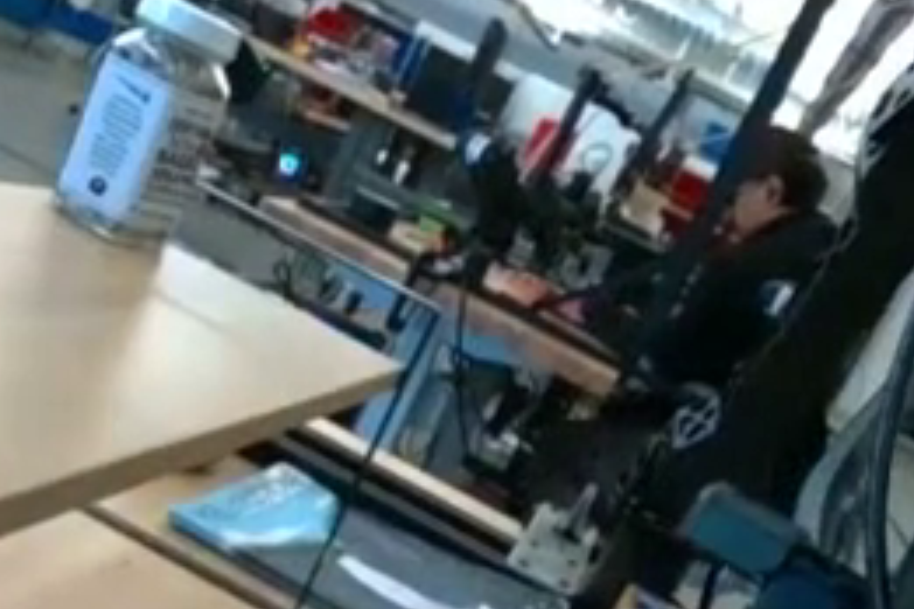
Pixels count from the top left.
Prompt: Would the jar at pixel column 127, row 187 be on the right or left hand side of a person facing the camera head-on?
Response: right

Prompt: Because of the jar, which side of the frame is the risky lane, right or left?
Response: left

